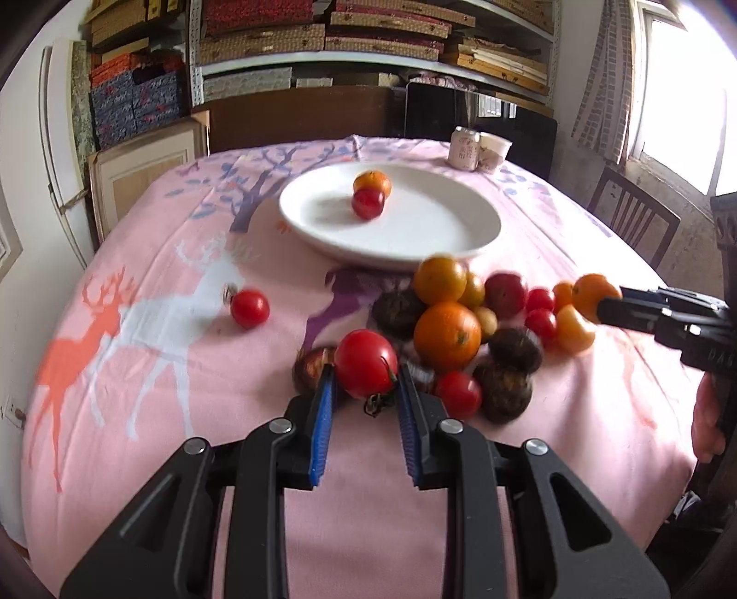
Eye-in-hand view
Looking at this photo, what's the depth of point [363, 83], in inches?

40.3 in

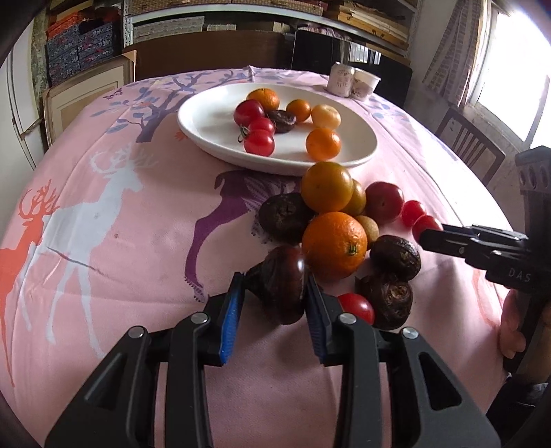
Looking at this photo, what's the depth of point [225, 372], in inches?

3.8 in

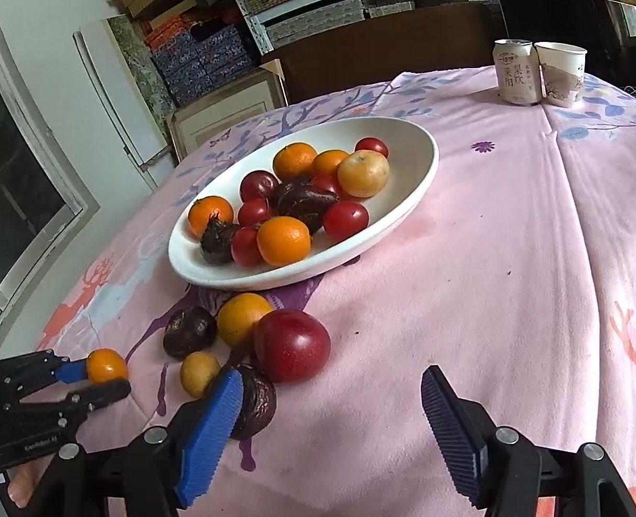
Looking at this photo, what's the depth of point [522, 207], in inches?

7.9 in

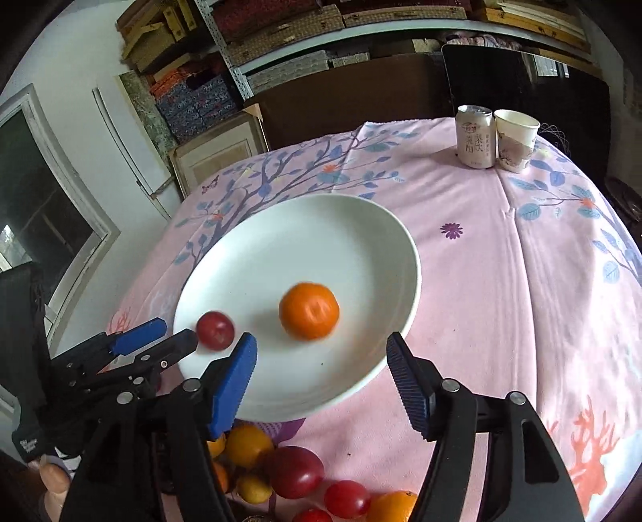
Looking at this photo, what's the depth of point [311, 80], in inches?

33.0 in

